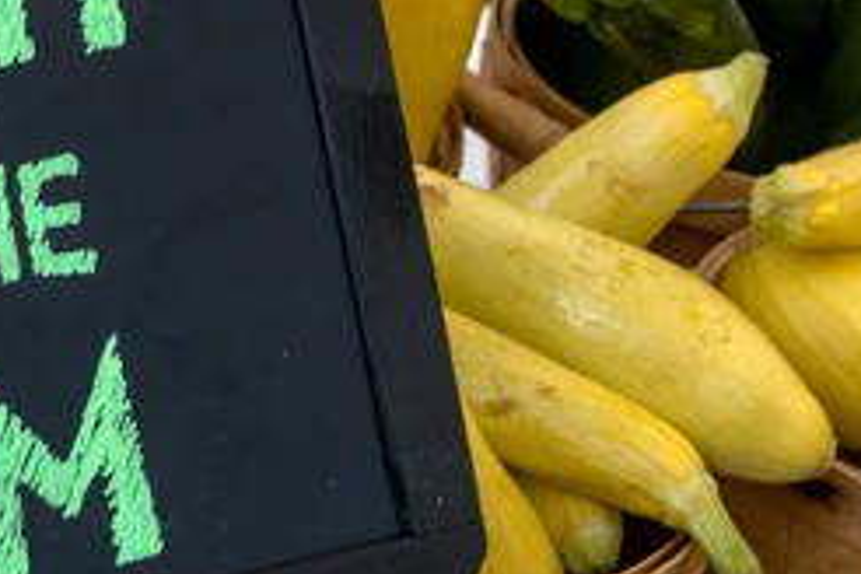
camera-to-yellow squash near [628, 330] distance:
1.39 metres
